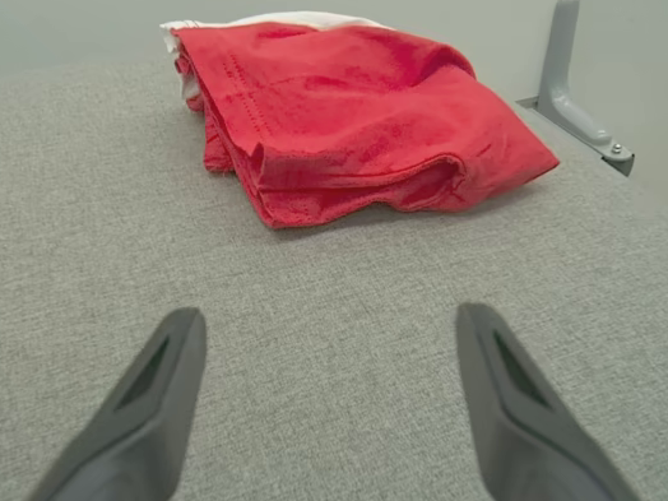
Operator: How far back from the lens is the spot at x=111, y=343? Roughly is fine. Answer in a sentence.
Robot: I'd estimate 229 millimetres.
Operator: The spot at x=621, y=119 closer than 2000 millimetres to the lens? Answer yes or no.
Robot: Yes
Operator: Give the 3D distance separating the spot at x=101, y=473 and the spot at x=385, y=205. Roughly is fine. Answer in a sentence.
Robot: My estimate is 238 millimetres.
